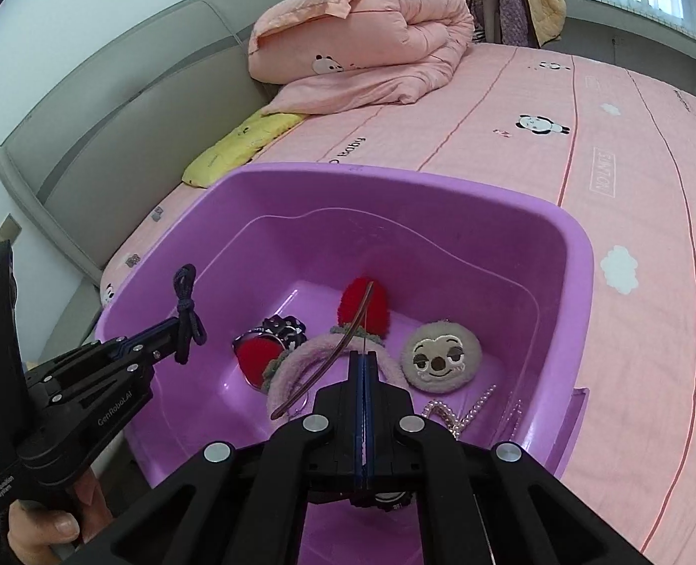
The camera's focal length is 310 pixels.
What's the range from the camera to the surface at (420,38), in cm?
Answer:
Roughly 65.7 cm.
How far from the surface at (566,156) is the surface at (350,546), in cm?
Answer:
Roughly 65.3 cm.
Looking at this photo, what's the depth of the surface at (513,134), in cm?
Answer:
Roughly 50.3 cm.
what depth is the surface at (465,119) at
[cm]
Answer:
Roughly 58.7 cm.
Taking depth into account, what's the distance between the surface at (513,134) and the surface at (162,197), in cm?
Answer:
Roughly 102.4 cm.
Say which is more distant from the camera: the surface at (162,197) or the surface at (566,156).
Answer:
The surface at (162,197).
